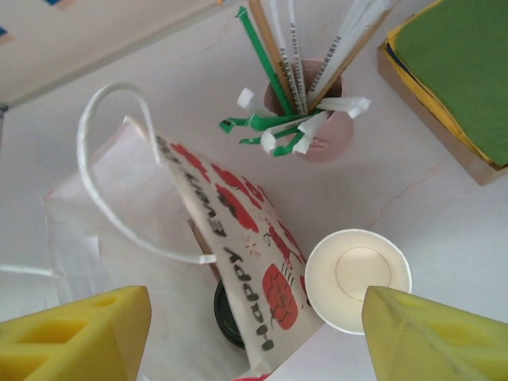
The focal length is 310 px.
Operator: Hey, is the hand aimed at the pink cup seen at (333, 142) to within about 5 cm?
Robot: No
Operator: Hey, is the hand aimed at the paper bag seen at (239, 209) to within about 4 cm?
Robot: No
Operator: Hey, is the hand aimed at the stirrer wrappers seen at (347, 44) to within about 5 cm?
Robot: No
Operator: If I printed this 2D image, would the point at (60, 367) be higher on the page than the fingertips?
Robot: No
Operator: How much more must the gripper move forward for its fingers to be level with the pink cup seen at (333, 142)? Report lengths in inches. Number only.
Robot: 11.9
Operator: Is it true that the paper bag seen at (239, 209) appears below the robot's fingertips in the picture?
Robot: No
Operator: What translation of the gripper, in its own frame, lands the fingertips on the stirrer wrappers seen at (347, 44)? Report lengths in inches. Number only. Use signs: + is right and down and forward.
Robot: (3.5, -2.5, 10.5)
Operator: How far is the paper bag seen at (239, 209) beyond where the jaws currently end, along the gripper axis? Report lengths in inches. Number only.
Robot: 6.8
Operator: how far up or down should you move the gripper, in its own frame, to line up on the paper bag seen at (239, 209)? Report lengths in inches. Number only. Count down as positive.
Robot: 2.7
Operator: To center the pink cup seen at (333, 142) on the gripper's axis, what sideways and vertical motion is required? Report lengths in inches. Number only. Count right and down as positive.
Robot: (3.8, 1.9)
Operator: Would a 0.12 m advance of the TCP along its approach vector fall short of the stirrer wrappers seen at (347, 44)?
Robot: Yes
